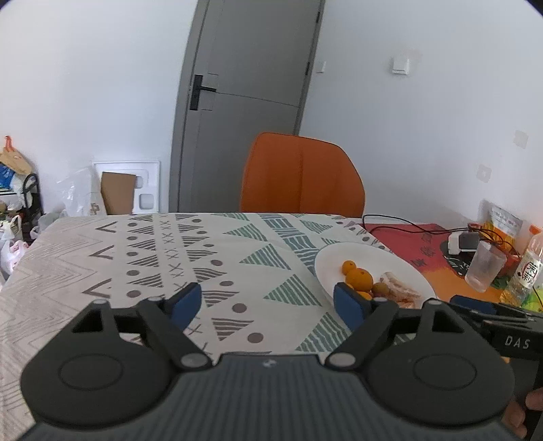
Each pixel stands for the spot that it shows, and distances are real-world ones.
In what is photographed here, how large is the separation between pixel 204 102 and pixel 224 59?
1.018ft

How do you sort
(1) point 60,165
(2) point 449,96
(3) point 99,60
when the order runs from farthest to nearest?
(1) point 60,165, (3) point 99,60, (2) point 449,96

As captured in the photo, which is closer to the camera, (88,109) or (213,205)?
(88,109)

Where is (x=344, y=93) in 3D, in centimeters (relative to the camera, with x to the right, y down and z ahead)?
(43.7, -77.8, 127.9)

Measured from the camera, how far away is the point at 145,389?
1.76 inches

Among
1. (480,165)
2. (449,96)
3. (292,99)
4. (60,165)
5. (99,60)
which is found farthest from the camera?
(292,99)

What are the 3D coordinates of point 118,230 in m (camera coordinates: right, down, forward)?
(-0.265, 0.007, 0.387)

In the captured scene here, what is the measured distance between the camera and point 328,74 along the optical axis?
1.393 metres

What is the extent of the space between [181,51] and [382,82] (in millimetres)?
1175

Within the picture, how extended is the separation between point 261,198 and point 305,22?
5.050 feet

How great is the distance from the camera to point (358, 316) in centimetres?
10.8

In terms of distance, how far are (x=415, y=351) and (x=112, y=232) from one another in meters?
0.450

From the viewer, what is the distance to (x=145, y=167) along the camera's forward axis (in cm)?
144.7

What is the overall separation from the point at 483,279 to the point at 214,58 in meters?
1.686

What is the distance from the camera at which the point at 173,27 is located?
3.629 feet

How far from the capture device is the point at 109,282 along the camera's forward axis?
0.276m

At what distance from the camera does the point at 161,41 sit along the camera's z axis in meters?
1.126

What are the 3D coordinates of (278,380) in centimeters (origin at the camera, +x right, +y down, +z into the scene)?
(0.2, 3.6, 5.2)

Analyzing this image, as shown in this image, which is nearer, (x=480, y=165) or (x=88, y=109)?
(x=480, y=165)

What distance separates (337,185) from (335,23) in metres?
1.285

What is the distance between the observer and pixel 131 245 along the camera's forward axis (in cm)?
35.9

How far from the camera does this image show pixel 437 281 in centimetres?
43.8

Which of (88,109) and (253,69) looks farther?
(253,69)
